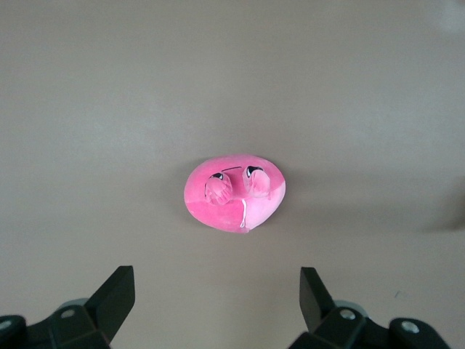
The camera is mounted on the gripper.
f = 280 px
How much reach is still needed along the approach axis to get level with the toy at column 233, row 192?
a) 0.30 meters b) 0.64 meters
a
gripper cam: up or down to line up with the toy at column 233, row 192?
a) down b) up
b
